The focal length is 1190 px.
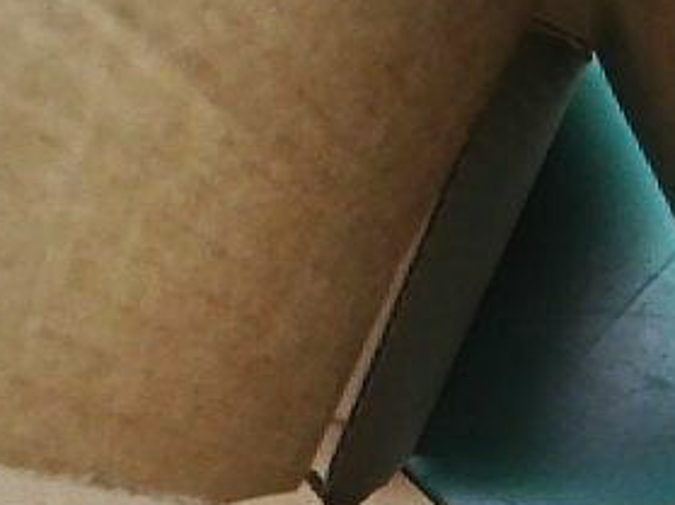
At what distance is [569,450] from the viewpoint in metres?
0.250

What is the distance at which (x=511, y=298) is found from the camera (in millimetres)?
258

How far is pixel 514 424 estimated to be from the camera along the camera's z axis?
0.254 meters

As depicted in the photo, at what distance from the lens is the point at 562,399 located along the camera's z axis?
252mm

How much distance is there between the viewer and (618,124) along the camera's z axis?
0.255 meters

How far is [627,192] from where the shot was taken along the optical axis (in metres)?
0.253

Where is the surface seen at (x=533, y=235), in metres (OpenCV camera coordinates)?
(0.043, -0.004, 0.258)

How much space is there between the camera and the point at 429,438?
260 millimetres

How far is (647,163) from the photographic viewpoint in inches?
9.78

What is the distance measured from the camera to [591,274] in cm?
25.3

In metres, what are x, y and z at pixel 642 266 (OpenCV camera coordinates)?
(0.065, 0.003, 0.250)
